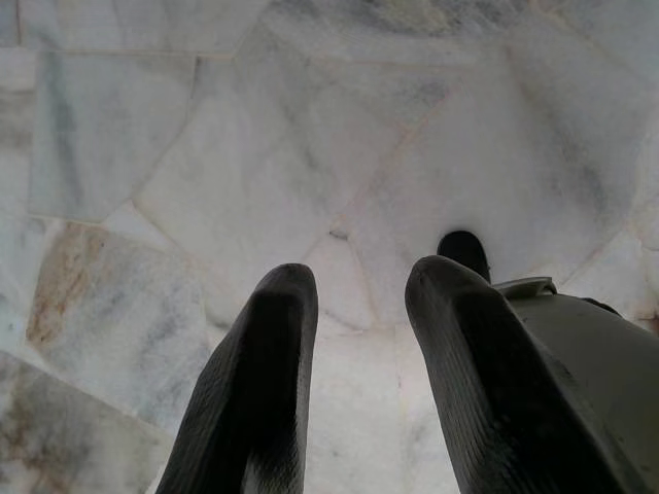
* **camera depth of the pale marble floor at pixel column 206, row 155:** 72.3 cm.
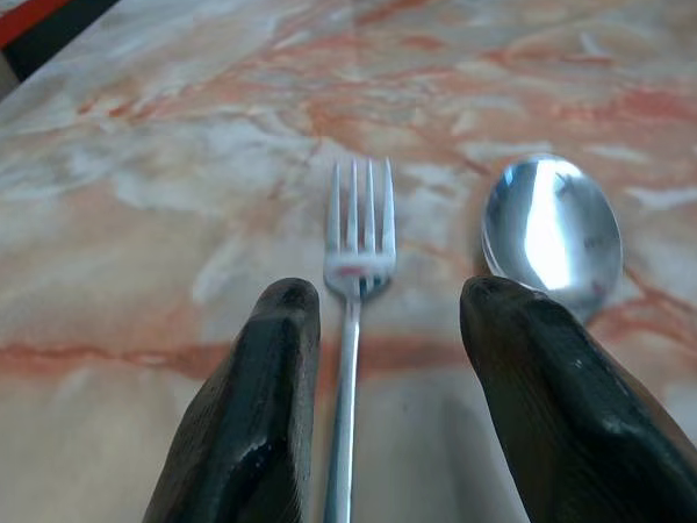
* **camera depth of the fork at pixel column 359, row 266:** 14.4 cm.
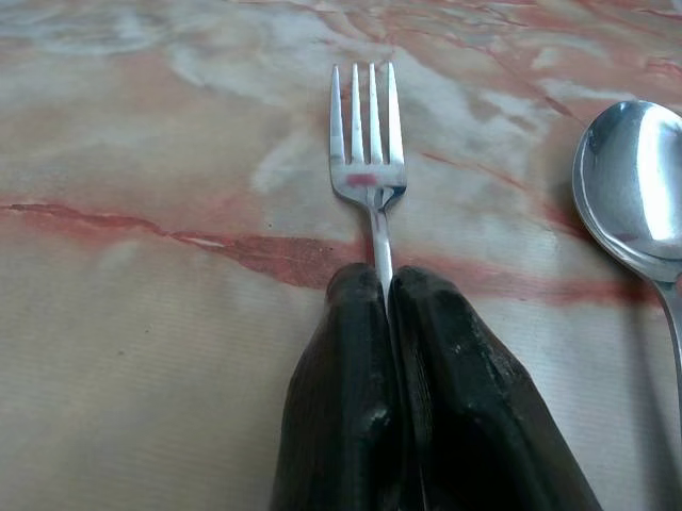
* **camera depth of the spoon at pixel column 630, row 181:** 12.2 cm.
